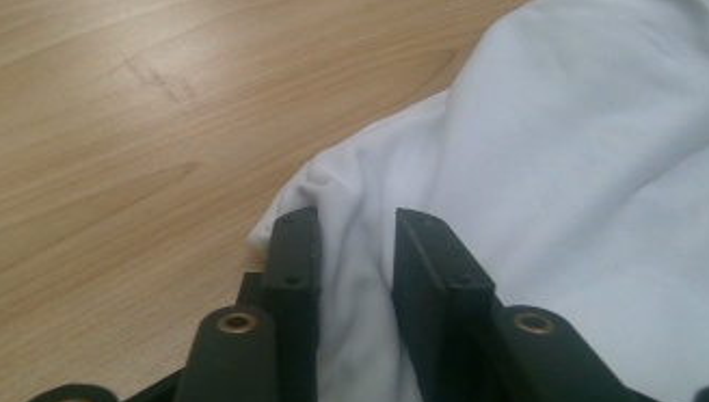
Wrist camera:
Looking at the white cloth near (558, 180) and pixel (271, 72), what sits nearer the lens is the white cloth near (558, 180).
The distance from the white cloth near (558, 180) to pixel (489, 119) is 2.7cm.
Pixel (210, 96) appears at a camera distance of 14.3cm.
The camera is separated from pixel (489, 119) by 13.9cm.
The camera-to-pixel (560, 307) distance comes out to 10.1cm.
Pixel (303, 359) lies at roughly 7.2cm from the camera.
